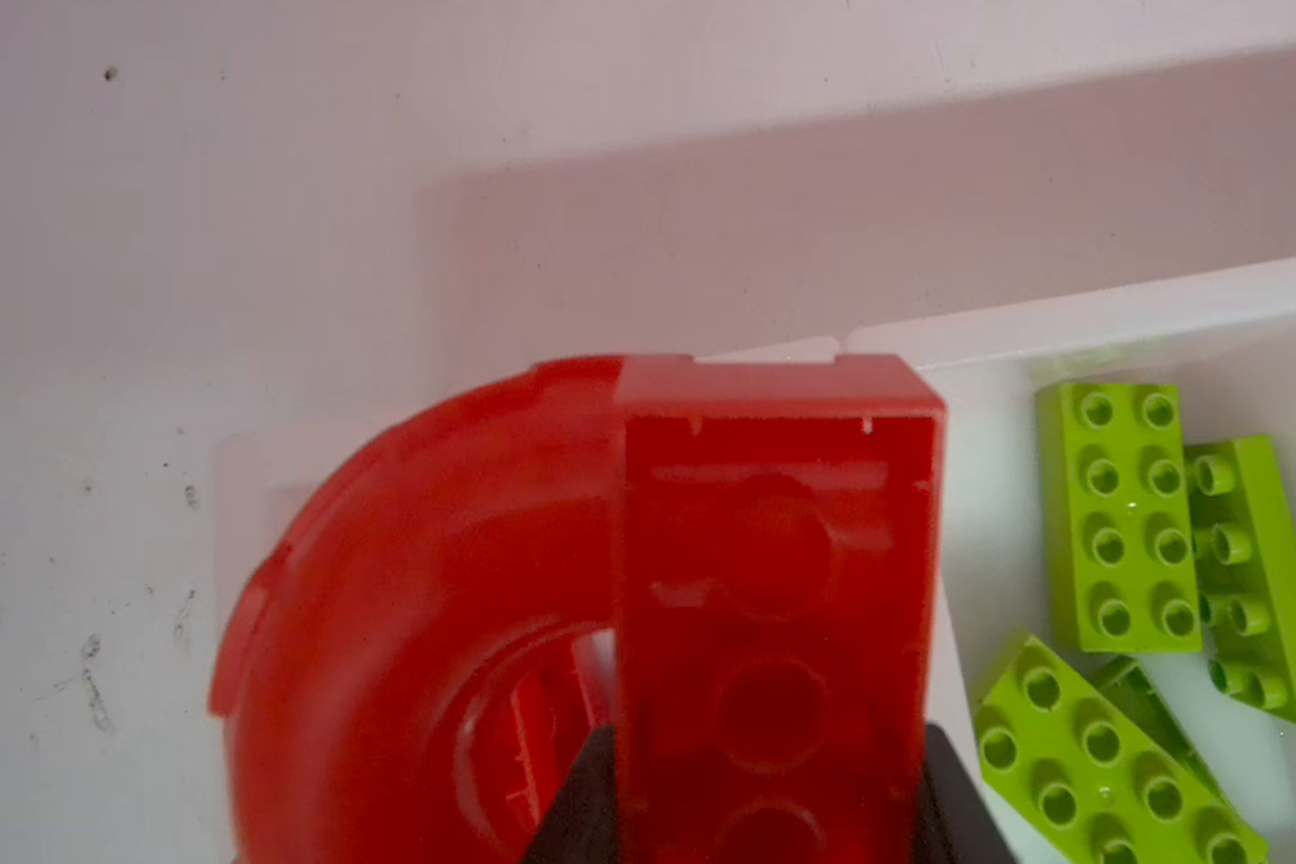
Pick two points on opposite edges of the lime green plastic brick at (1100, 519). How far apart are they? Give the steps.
True span: about 3.6 cm
Edge pixels: (1045, 525), (1188, 511)
Span in pixels = sqrt((1188 - 1045)^2 + (525 - 511)^2) = 144 px
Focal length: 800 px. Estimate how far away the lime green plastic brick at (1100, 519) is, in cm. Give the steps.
Distance = focal length * true span / span in pixels = 800 * 3.6 / 144 = 20.0 cm
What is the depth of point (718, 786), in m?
0.076
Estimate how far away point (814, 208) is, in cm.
24.7
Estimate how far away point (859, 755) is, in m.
0.077
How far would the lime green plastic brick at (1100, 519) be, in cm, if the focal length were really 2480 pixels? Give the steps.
Distance = focal length * true span / span in pixels = 2480 * 3.6 / 144 = 62.0 cm
